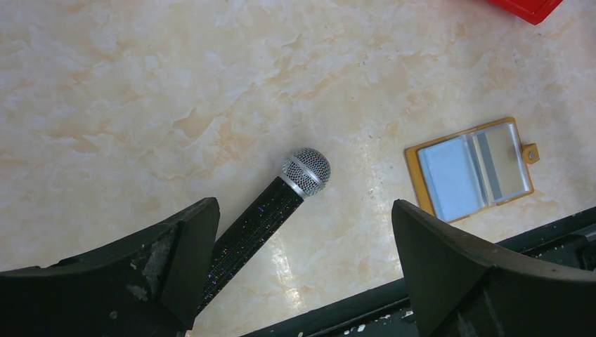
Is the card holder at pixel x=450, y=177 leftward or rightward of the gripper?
Right

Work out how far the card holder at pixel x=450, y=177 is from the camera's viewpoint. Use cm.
About 37.0 cm

